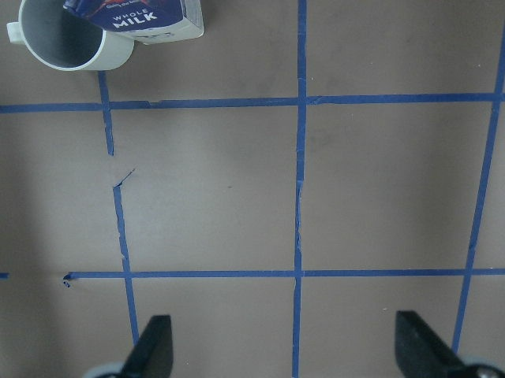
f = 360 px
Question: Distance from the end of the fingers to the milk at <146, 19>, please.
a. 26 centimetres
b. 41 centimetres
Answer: a.

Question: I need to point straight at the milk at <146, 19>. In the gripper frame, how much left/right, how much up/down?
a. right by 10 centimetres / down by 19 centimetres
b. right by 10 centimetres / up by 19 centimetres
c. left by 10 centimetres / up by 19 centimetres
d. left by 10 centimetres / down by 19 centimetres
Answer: c.

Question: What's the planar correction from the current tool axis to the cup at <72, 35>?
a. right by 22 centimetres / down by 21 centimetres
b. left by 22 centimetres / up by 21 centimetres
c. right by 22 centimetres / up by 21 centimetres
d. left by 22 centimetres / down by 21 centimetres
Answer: b.

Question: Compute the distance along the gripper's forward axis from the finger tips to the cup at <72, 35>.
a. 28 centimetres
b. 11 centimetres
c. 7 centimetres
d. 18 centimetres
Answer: a.

